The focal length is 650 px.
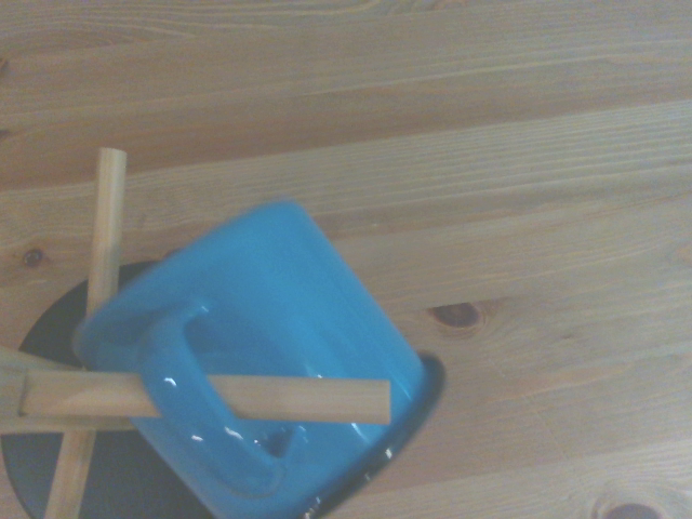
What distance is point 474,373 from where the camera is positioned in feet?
1.189

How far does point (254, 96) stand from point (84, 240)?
0.129 m

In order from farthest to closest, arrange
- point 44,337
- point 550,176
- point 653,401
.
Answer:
point 550,176 > point 653,401 > point 44,337

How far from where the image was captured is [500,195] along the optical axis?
38.8cm

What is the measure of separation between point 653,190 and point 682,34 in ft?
0.366

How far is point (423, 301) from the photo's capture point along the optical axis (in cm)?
37.1

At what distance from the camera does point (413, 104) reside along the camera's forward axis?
399mm

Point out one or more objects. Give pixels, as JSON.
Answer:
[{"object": "peg", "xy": [292, 399]}]

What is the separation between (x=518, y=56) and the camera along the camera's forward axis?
41.1 centimetres

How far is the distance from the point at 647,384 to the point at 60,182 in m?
0.349

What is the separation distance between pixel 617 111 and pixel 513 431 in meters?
0.206

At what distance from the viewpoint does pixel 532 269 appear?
37.8 cm

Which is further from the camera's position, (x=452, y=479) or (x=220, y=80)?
(x=220, y=80)

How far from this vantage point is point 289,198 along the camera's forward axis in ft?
1.248

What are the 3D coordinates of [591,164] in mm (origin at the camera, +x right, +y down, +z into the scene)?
(150, -62, 396)

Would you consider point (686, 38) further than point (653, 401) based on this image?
Yes

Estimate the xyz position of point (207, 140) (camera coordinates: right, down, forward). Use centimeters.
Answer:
(-8.0, -7.5, 38.7)

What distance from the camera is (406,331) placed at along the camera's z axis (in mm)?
366
